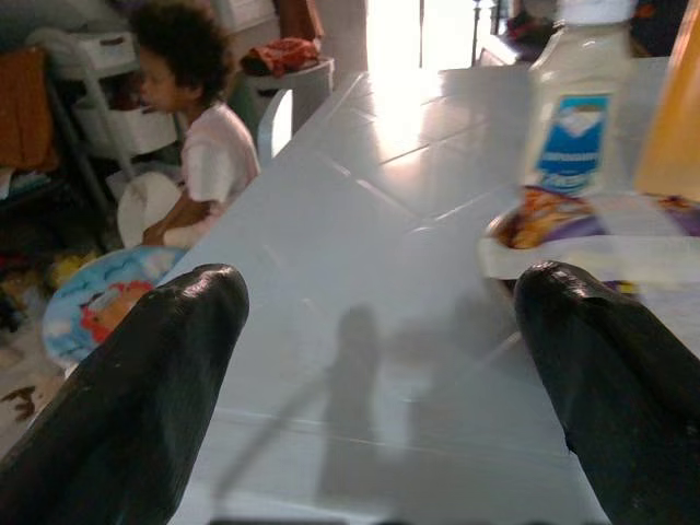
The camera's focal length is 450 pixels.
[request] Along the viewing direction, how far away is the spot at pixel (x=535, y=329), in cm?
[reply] About 9.3 centimetres.
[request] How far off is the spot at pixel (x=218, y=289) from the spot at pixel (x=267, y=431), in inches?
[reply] About 4.5 inches apart.
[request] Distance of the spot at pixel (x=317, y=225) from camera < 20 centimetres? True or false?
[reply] false
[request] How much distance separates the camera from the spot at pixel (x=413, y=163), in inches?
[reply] About 16.6 inches from the camera.
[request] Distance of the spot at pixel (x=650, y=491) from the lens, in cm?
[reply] It's roughly 6.2 centimetres from the lens.
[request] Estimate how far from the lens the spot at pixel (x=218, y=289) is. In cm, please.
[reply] Maybe 9.0 centimetres.
